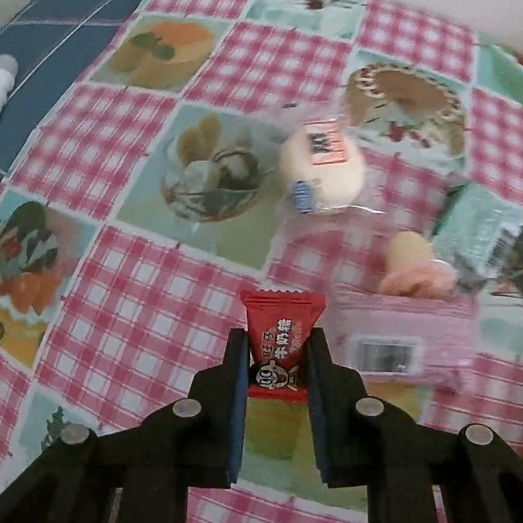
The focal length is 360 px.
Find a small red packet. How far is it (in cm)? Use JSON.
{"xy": [281, 319], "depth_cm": 11.8}
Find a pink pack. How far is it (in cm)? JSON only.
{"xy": [386, 337], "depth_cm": 17.5}
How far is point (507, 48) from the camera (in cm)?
30.2
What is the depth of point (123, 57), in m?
0.318
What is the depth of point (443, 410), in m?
0.191
